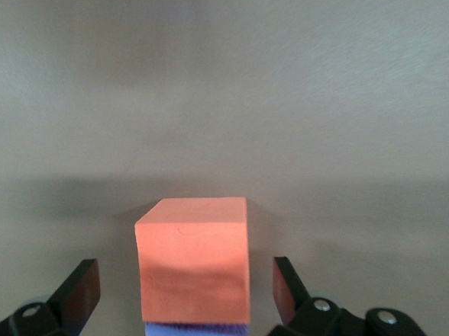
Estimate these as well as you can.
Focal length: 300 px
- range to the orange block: 16 centimeters
